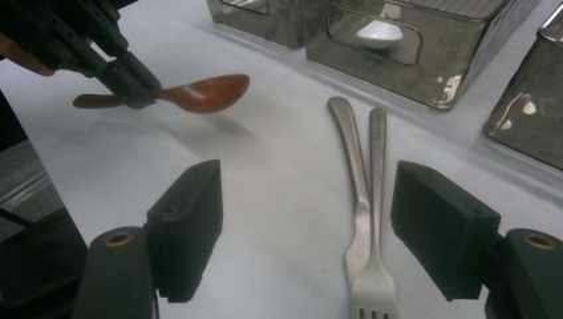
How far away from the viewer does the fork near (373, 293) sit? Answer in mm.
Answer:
156
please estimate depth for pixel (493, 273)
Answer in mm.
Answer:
65
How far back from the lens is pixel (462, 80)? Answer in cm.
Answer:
21.0
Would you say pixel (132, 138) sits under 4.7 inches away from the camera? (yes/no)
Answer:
no
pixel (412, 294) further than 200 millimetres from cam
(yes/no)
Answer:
no
